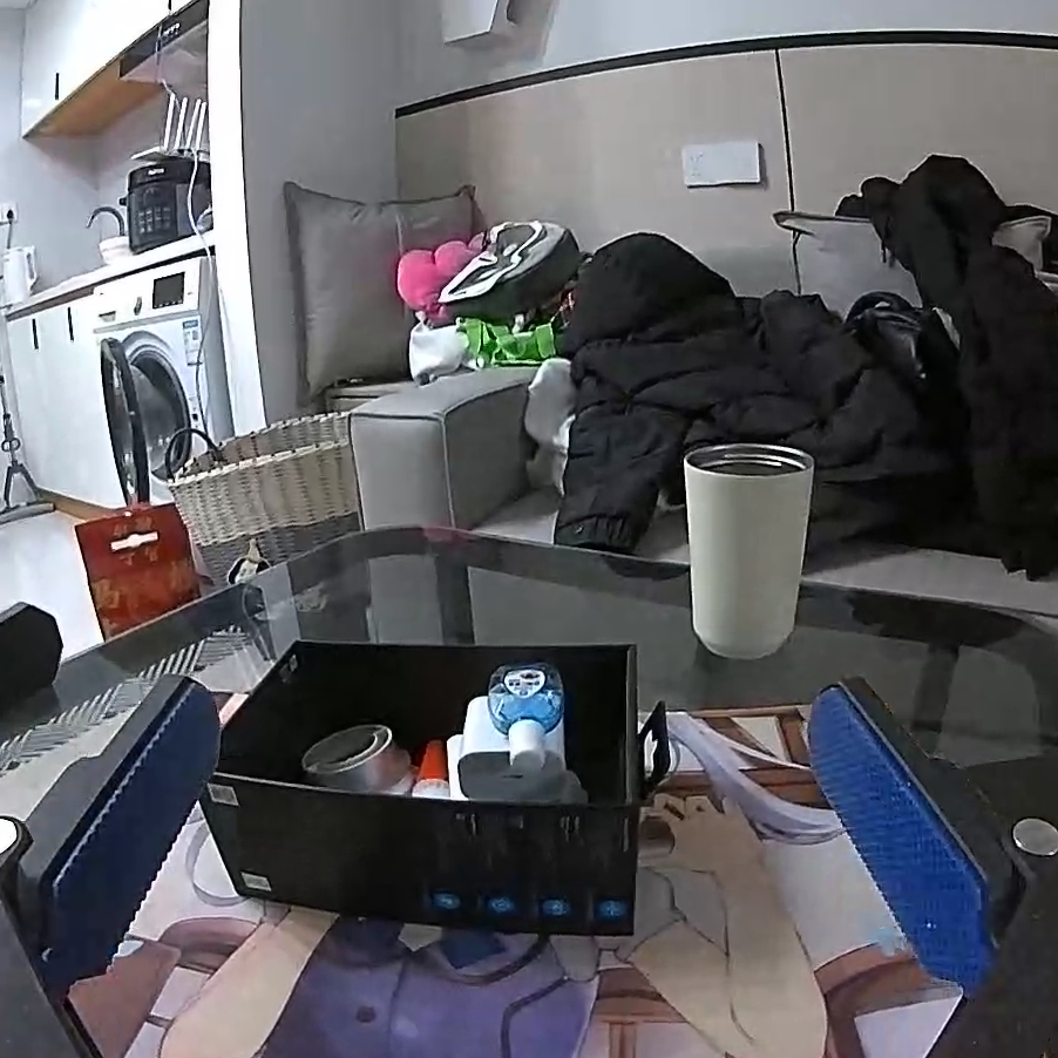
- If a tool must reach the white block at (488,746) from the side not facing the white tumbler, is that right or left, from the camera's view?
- Left
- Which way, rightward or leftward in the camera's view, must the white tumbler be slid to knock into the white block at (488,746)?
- Leftward
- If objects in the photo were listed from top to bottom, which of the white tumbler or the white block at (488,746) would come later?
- The white block
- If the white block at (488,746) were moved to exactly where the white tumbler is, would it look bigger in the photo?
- No
